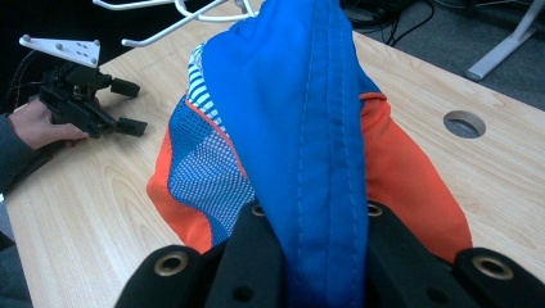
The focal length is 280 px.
In terms of depth, which comes first from the camera: the fabric at <311, 225> or pixel <525, 58>?
fabric at <311, 225>
In terms of depth, which comes first from the camera: pixel <55, 131> or pixel <212, 259>?
pixel <212, 259>
In terms of depth, which comes first from the camera: pixel <107, 149> or pixel <530, 146>?
pixel <530, 146>
In terms of depth, which comes first from the camera: pixel <32, 103> or pixel <372, 28>?
pixel <32, 103>
From pixel <212, 259>, how far is the fabric at <311, 225>, in metres? Leave out the unit.
0.027
Tell me the distance between pixel <525, 58> and pixel <107, 149>. (in metres) Leave out the unit.
1.774
